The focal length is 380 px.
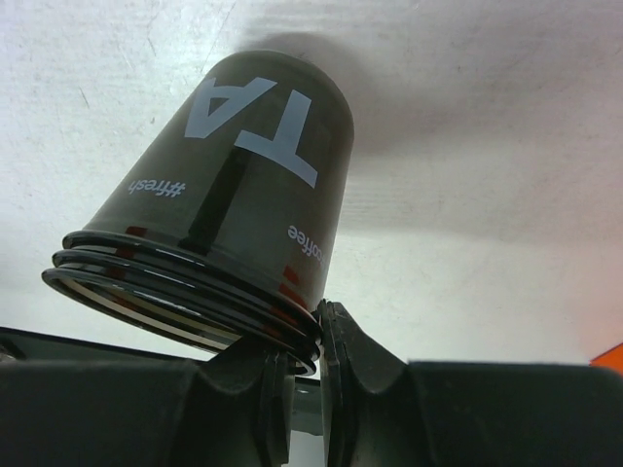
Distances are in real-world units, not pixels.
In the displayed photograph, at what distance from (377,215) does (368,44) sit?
0.305 ft

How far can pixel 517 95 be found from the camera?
15.7cm

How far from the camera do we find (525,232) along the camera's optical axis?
20.6 centimetres

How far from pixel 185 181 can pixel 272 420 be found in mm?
67

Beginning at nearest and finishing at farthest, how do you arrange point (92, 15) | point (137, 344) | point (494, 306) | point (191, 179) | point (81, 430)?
point (81, 430) < point (191, 179) < point (92, 15) < point (494, 306) < point (137, 344)

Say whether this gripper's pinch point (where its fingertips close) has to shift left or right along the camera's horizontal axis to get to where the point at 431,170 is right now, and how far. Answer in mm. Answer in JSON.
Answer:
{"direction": "right", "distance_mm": 64}

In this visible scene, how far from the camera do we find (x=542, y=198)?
190mm

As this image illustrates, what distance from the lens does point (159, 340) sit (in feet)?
1.277

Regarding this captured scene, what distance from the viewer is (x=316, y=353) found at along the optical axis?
0.116m

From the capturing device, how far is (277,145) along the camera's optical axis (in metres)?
0.122

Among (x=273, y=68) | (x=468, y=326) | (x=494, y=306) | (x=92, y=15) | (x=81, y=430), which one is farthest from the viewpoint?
(x=468, y=326)

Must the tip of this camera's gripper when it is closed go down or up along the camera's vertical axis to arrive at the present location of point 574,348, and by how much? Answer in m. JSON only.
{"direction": "down", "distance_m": 0.066}

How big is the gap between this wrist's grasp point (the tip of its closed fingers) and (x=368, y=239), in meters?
0.092

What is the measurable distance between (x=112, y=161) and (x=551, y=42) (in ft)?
0.730

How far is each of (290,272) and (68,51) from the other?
160mm

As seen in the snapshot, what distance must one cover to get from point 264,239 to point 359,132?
97 millimetres

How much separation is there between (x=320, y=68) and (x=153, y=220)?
0.103 metres

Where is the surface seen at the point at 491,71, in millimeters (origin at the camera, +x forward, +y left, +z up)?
(152, -73, 64)

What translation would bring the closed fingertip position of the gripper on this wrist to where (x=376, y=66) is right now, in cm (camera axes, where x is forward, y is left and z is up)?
(0.9, -3.1, 8.8)

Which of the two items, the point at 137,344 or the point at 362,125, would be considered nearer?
the point at 362,125

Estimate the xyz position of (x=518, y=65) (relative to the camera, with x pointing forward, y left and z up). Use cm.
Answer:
(14.9, -8.2, 6.5)

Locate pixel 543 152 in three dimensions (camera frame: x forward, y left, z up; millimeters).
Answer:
(172, -106, 36)

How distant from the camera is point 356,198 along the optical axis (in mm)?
211

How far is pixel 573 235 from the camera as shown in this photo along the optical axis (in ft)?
0.664

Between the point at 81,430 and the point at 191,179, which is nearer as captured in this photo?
the point at 81,430

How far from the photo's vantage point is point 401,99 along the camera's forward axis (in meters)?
0.167

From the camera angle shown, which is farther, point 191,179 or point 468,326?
point 468,326
